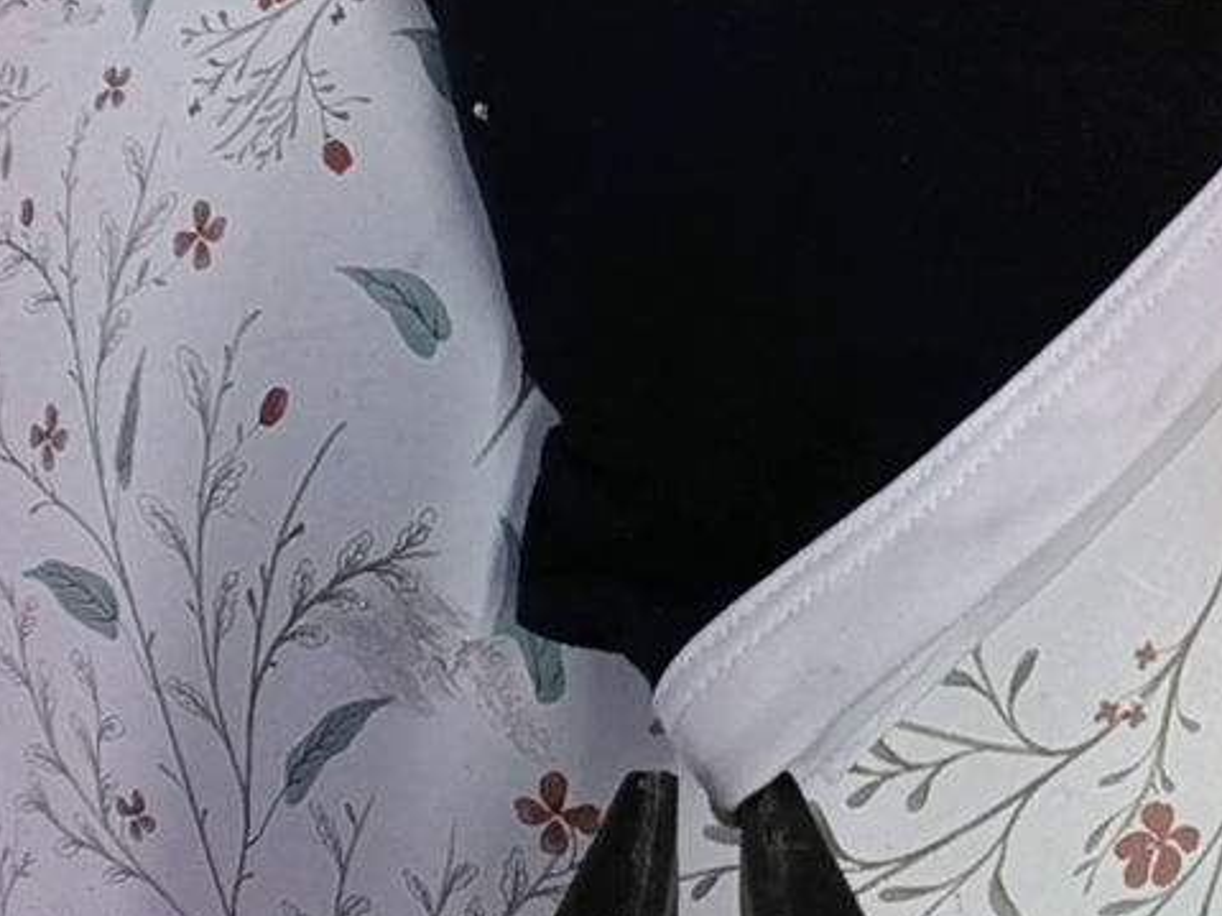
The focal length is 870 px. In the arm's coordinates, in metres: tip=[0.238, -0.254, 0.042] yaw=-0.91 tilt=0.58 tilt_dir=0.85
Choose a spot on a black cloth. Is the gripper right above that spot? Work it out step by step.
Black cloth: pixel (848, 59)
Spot straight below the gripper: (741, 715)
Offset right in the picture ≈ 0.020 m
Offset up in the picture ≈ 0.105 m
Picture right, in the arm's axes = (cos(yaw), sin(yaw)) = (cos(-0.91), sin(-0.91)) = (0.614, -0.790)
Picture up, in the arm's axes = (-sin(yaw), cos(yaw)) = (0.790, 0.614)
Move = offset right · picture right + offset up · picture up = 0.020 · (0.614, -0.790) + 0.105 · (0.790, 0.614) = (0.095, 0.049) m
Goal = tip + move = (0.238, -0.254) + (0.095, 0.049) = (0.333, -0.205) m
Length of the move = √(0.095² + 0.049²) = 0.107 m
Lined up (within 0.02 m)? 0.107 ≥ 0.02, so no
